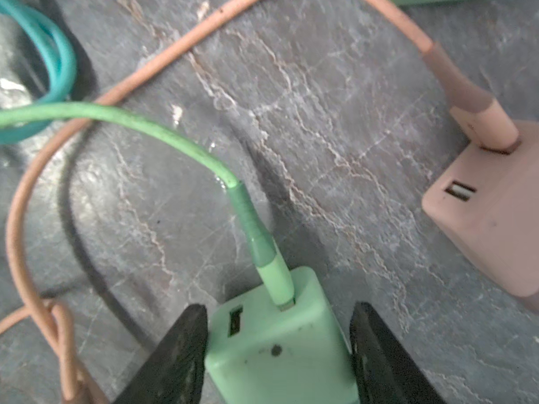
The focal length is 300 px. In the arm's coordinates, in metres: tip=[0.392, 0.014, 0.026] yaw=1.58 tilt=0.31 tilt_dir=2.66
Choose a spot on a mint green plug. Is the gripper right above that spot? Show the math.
Mint green plug: at (276, 360)
Going straight down, the gripper lands at: (281, 328)
Error right in the picture ≈ -0.003 m
Error up in the picture ≈ 0.004 m
Picture right, in the arm's axes = (cos(yaw), sin(yaw)) = (cos(1.58), sin(1.58)) = (-0.009, 1.000)
Picture up, in the arm's axes = (-sin(yaw), cos(yaw)) = (-1.000, -0.009)
Move = error right × picture right + error up × picture up = -0.003 × (-0.009, 1.000) + 0.004 × (-1.000, -0.009) = (-0.004, -0.003) m
New position = tip + move = (0.392, 0.014) + (-0.004, -0.003) = (0.388, 0.011) m
Length of the move = √((-0.004)² + (-0.003)²) = 0.005 m
Lined up (within 0.02 m)? 0.005 < 0.02, so yes
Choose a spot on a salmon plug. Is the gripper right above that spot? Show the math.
Salmon plug: at (524, 219)
Going straight down, the gripper lands at: (281, 328)
Error right in the picture ≈ 0.071 m
Error up in the picture ≈ 0.035 m
Picture right, in the arm's axes = (cos(yaw), sin(yaw)) = (cos(1.58), sin(1.58)) = (-0.009, 1.000)
Picture up, in the arm's axes = (-sin(yaw), cos(yaw)) = (-1.000, -0.009)
Move = error right × picture right + error up × picture up = 0.071 × (-0.009, 1.000) + 0.035 × (-1.000, -0.009) = (-0.036, 0.071) m
New position = tip + move = (0.392, 0.014) + (-0.036, 0.071) = (0.356, 0.085) m
Length of the move = √((-0.036)² + 0.071²) = 0.080 m
Lined up (within 0.02 m)? 0.080 ≥ 0.02, so no
